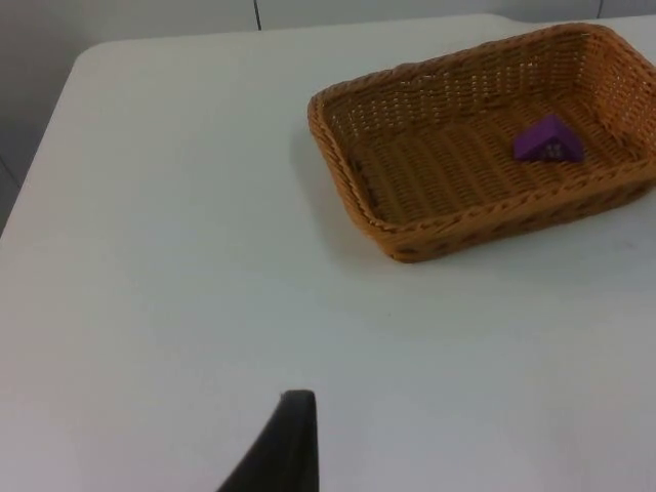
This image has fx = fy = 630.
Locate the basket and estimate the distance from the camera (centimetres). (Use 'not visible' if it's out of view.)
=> (354, 205), 49.1cm
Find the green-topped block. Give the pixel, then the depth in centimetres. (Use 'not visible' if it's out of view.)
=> not visible
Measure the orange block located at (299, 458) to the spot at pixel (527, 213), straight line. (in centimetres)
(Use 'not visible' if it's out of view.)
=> not visible
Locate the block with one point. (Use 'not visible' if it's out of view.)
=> (548, 139)
